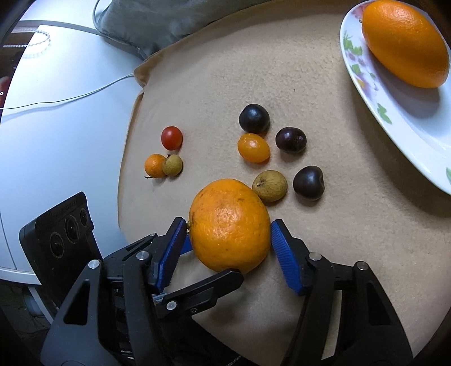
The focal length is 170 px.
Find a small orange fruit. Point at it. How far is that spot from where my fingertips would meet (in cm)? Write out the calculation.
Where the fingertips would meet: pixel (228, 225), depth ≈ 12.9 cm
Small orange fruit: pixel (252, 147), depth ≈ 13.9 cm
Forward = object depth - fingertip depth = 13.9 - 12.9 = 1.0 cm
Right of the fingertips ≈ 2.0 cm
Down from the fingertips ≈ -6.1 cm
Total distance = sqrt(forward^2 + right^2 + down^2) = sqrt(1.0^2 + 2.0^2 + (-6.1)^2) = 6.5 cm
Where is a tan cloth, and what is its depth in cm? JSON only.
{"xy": [274, 55], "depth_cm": 14.5}
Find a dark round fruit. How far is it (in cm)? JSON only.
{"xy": [307, 182], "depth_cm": 10.8}
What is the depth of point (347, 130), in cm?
10.4
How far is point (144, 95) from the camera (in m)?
0.347
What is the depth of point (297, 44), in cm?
12.7
